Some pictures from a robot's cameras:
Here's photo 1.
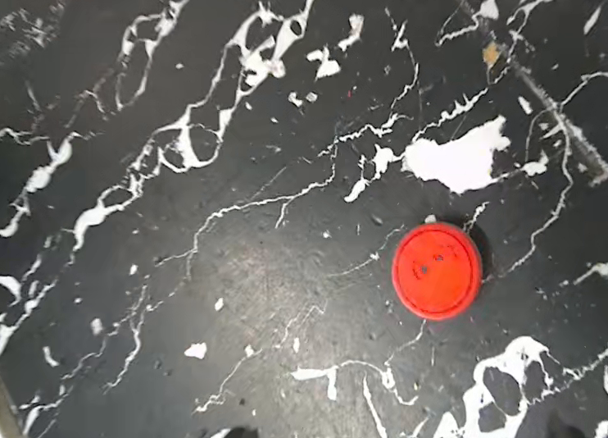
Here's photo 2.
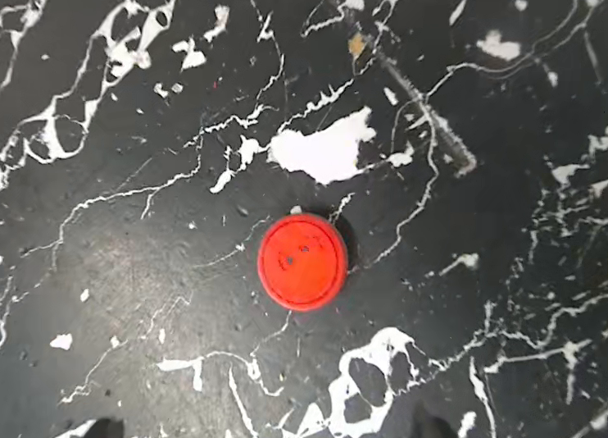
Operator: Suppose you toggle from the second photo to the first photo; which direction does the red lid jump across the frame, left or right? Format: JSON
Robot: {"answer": "right"}
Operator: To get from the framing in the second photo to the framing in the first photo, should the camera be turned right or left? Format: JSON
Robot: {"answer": "left"}
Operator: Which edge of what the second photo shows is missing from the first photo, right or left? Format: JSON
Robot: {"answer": "right"}
